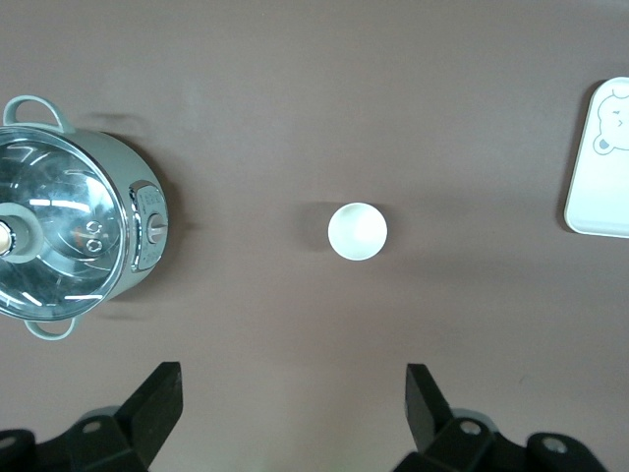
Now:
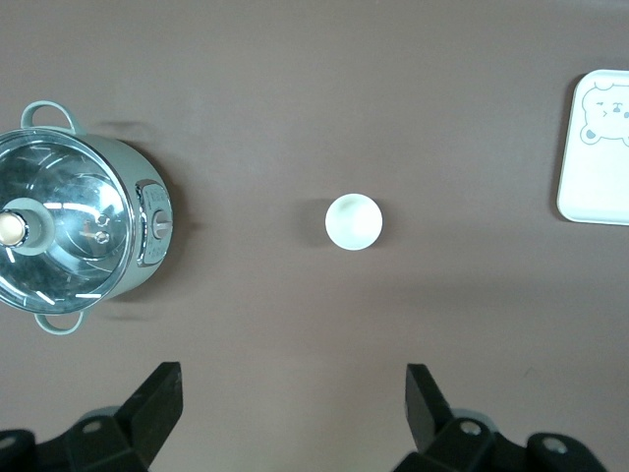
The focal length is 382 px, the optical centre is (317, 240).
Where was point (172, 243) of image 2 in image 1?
[167, 244]
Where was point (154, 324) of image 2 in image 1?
[149, 324]
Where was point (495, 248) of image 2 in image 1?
[499, 257]
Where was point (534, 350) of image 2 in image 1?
[530, 358]
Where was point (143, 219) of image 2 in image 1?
[138, 221]
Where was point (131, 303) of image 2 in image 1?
[124, 302]
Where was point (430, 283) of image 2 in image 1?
[432, 290]
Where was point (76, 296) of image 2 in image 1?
[68, 299]
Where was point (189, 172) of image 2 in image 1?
[185, 170]
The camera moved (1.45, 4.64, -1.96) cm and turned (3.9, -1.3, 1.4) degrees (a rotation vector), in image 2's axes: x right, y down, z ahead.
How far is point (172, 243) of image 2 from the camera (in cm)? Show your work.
In image 1: (167, 244)
Lens distortion: small
With the camera's turn undone = (167, 244) rotated by (-3.9, 1.3, -1.4) degrees = (177, 273)
Disparity in y = 273 - 243 = 30 px
Pixels from centre = 273 - 240 = 33 px
Depth = (focal length * move down - pixels from centre * move ahead) / disparity = (382 * 4.64 - 33 * (-1.96)) / 30 = (1772.48 - (-64.68)) / 30 = 1837.16 / 30 = 61.2 cm
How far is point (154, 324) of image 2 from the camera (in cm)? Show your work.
In image 1: (149, 324)
Lens distortion: small
With the camera's turn undone = (149, 324) rotated by (-3.9, 1.3, -1.4) degrees = (159, 355)
Disparity in y = 355 - 324 = 31 px
Pixels from centre = 355 - 240 = 115 px
Depth = (focal length * move down - pixels from centre * move ahead) / disparity = (382 * 4.64 - 115 * (-1.96)) / 31 = (1772.48 - (-225.4)) / 31 = 1997.88 / 31 = 64.4 cm
